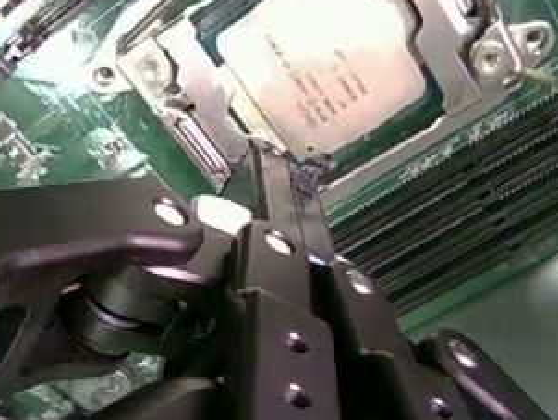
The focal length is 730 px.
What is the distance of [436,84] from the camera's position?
0.614 feet

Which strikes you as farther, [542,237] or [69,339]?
[542,237]

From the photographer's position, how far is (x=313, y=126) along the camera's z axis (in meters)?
0.189

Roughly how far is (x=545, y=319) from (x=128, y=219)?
0.486ft

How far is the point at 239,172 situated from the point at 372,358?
6.9 centimetres

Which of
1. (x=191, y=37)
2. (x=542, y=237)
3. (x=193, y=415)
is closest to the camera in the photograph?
(x=193, y=415)

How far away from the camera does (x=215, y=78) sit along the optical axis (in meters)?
0.182

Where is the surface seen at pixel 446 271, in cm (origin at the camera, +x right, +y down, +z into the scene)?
(4.9, 1.8, 22.1)

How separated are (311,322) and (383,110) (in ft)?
0.330

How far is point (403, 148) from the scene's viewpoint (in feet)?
0.656

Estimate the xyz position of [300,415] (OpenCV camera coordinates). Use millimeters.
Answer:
(2, 22, 79)

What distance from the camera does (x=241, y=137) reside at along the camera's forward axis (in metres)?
0.190

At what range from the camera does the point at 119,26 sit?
179mm

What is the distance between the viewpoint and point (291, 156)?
0.634 ft

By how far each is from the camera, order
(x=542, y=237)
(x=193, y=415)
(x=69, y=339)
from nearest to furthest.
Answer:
(x=193, y=415) < (x=69, y=339) < (x=542, y=237)

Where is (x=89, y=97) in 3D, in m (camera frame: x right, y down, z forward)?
(-0.050, -0.029, 0.189)

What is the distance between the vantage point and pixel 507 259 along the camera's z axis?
22.2 centimetres

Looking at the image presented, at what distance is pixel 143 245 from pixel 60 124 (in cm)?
10.2

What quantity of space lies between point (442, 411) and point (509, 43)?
0.118 metres

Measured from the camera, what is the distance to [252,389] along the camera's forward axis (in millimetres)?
79

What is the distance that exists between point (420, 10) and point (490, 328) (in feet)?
0.316

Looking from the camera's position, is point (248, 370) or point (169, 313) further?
point (169, 313)
